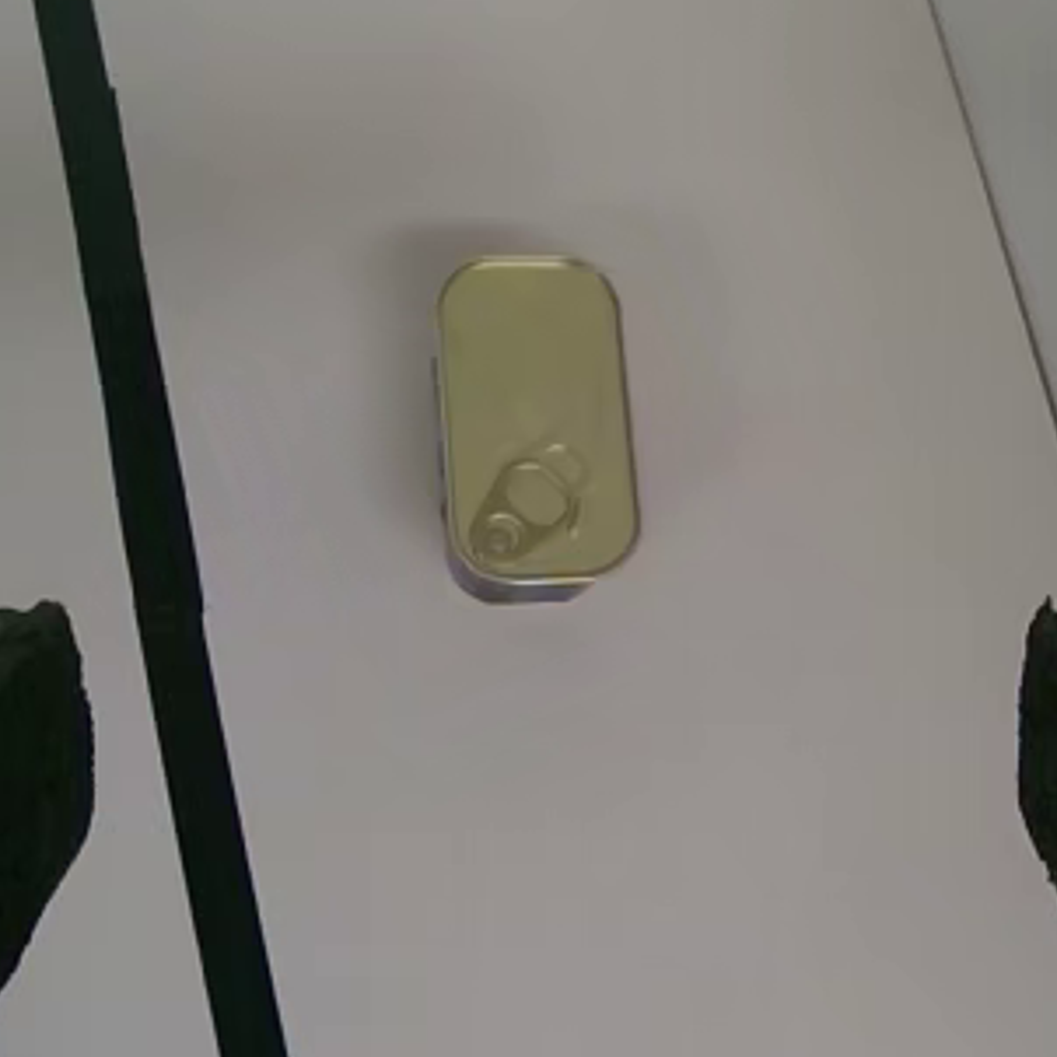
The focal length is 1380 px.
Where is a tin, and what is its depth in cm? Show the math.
Position in the image: (537, 414)
Edge pixels: (526, 258), (546, 600)
Size in pixels = √((546 - 526)² + (600 - 258)²) = 343 px
Physical size ≈ 10.4 cm
Depth = focal length · physical size / size in pixels = 1380 · 10.4 / 343 = 41.8 cm
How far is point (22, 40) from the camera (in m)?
0.446
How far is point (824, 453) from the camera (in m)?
0.477
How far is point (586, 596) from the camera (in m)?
0.445
